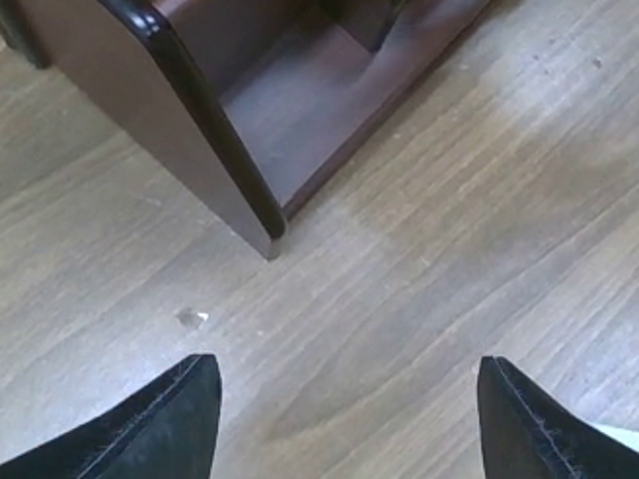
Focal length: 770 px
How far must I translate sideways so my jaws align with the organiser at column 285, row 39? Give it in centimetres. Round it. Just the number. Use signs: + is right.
-3
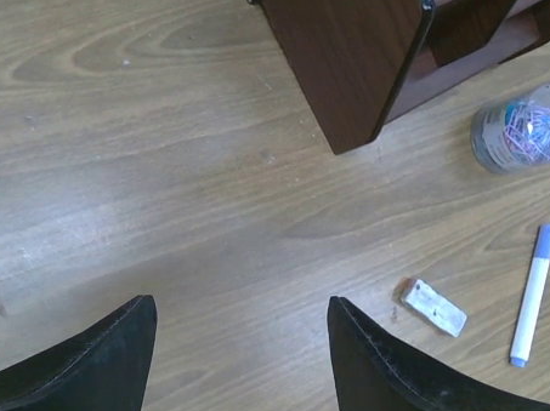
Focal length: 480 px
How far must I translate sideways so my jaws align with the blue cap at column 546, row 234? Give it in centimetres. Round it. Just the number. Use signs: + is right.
+25
